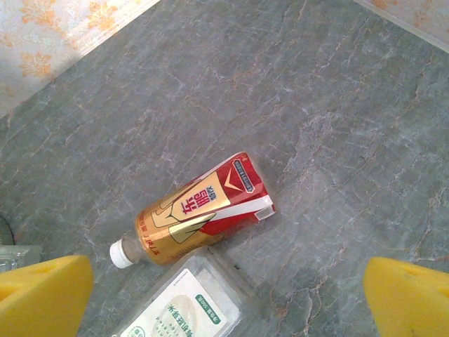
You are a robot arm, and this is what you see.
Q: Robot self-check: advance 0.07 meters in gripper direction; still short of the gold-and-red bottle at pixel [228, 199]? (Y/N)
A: Y
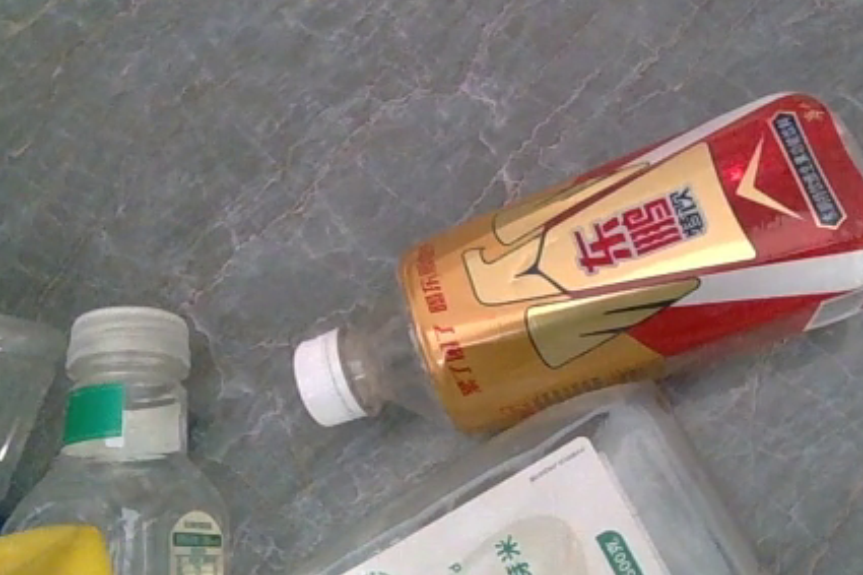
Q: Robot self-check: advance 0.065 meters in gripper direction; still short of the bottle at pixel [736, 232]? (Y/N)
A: Y
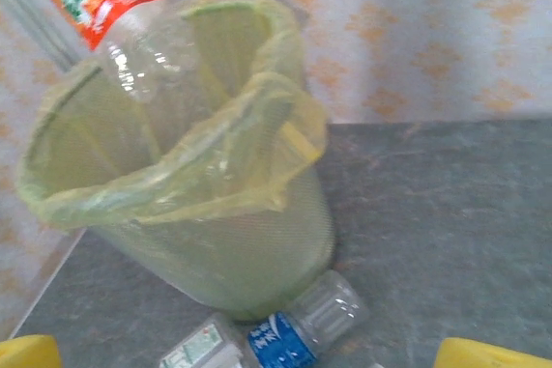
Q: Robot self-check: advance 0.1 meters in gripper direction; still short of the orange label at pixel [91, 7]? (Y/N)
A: Y
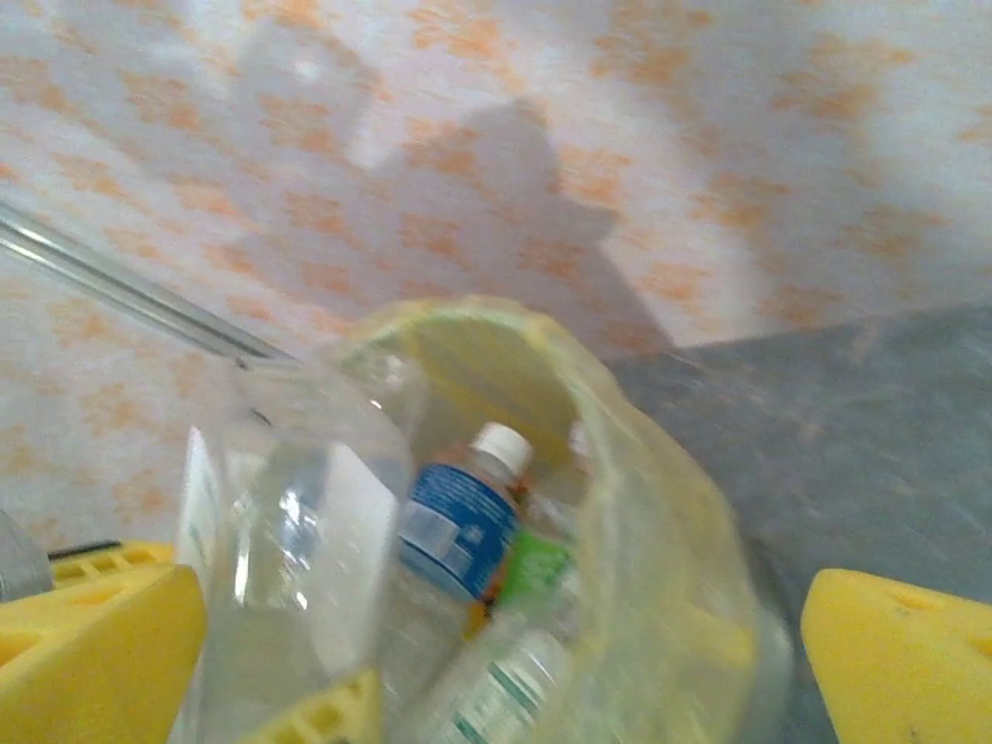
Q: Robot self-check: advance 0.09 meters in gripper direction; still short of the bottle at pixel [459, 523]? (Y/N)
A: Y
